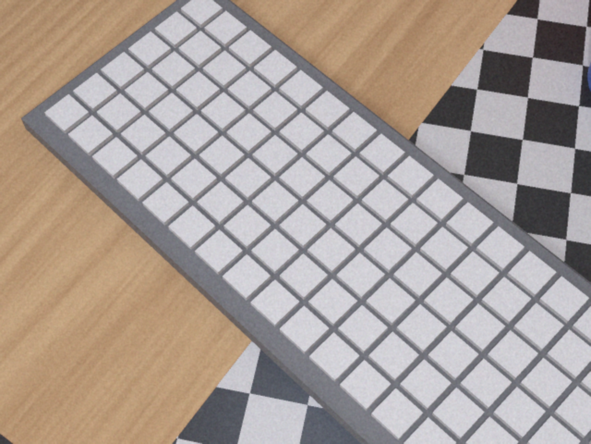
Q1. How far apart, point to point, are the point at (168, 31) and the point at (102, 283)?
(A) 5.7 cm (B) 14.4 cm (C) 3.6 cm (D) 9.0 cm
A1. (B)

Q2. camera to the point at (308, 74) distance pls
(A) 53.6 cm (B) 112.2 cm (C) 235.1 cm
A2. (A)

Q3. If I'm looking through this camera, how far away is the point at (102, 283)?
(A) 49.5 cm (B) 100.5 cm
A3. (A)

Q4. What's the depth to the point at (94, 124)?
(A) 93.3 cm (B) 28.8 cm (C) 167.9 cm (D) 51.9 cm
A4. (D)

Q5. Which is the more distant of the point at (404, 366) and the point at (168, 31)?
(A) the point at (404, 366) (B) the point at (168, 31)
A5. (B)

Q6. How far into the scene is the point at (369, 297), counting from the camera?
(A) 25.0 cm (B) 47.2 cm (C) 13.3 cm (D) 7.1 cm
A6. (B)

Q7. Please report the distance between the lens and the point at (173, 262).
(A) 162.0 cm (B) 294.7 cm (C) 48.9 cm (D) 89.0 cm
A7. (C)

